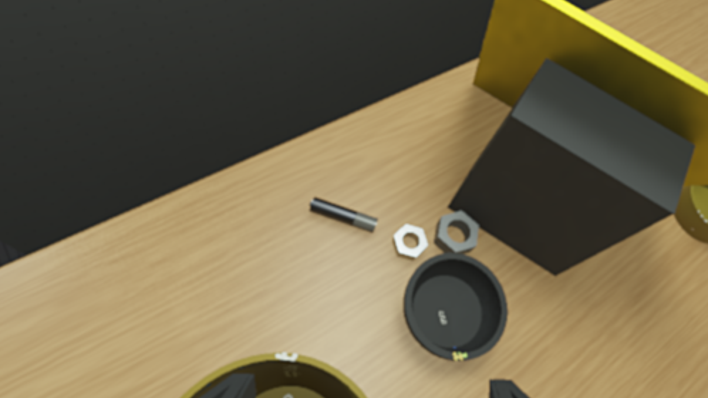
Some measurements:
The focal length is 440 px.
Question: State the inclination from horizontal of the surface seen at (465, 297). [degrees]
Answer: 0

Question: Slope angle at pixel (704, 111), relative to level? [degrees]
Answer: 60

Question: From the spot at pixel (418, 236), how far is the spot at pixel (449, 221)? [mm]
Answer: 23

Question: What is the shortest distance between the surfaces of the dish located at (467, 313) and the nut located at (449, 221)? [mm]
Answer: 5

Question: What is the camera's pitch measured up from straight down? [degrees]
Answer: 25

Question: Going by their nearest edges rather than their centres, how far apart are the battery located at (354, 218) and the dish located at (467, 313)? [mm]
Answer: 38

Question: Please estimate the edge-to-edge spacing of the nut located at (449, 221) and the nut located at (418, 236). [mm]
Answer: 8

